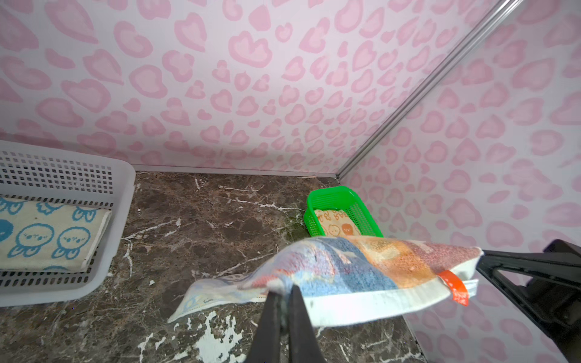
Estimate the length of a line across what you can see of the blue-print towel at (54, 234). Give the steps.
Actual size ≈ 13.4 cm
Edges: (53, 271), (55, 203)
Apparent size = √((55 - 53)² + (271 - 203)²) = 68 px
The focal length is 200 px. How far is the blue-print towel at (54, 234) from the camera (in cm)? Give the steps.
Depth = focal length × actual size / apparent size = 200 × 13.4 / 68 = 39.4 cm
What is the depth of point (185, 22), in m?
0.386
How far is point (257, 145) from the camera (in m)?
0.696
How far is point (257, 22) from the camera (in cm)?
42.3
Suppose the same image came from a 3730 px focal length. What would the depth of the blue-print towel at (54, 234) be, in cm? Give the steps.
Depth = focal length × actual size / apparent size = 3730 × 13.4 / 68 = 735.0 cm
